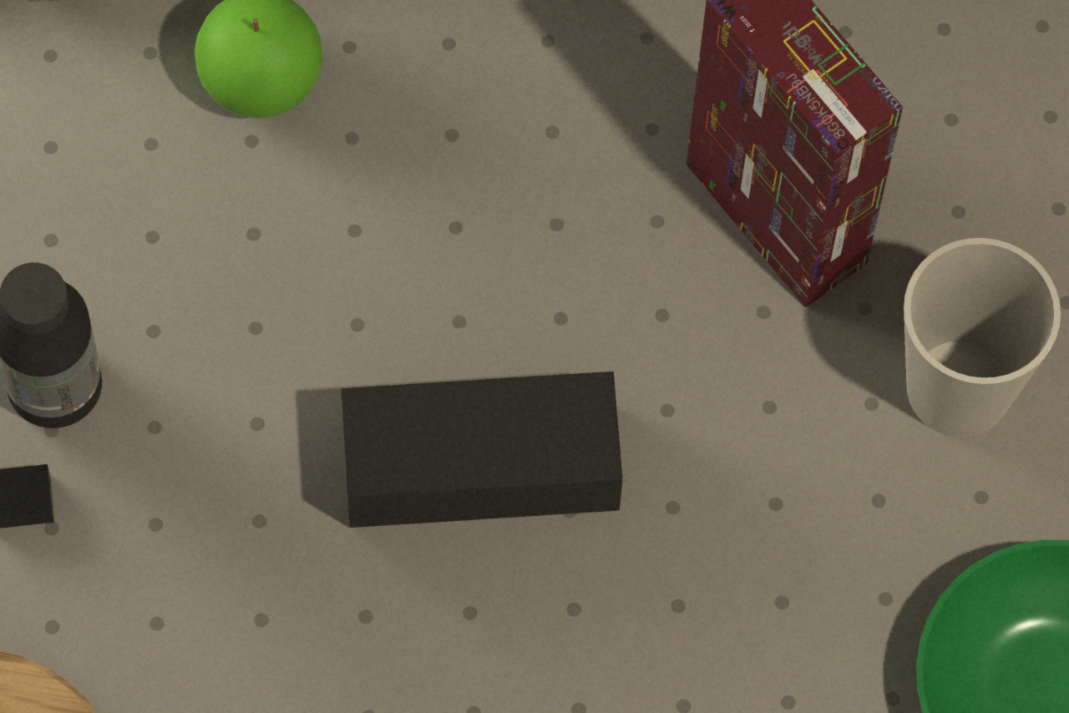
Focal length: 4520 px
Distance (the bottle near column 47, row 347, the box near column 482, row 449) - 0.2m
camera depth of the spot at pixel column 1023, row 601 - 2.1m
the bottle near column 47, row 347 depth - 2.0m
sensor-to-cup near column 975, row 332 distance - 2.1m
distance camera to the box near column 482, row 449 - 2.1m
